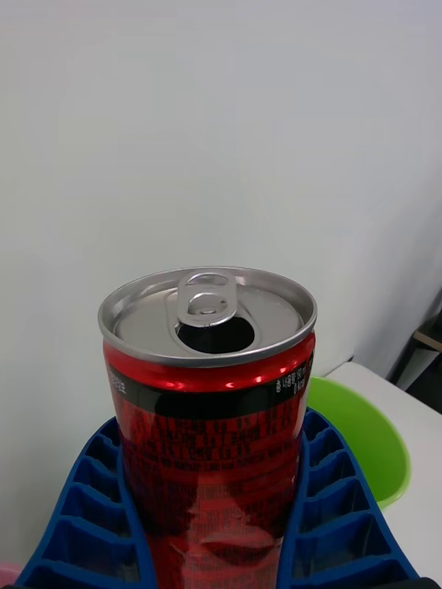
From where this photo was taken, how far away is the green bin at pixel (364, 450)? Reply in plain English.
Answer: Maybe 40.7 cm.
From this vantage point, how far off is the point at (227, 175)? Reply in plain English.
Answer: Somewhere near 31.4 cm.
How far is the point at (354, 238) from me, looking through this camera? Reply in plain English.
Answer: Approximately 55.6 cm.
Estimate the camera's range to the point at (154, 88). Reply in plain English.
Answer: Depth: 23.5 cm.
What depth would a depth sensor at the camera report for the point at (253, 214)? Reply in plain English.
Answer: Maybe 36.3 cm.
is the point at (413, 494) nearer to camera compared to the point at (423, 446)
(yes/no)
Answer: yes
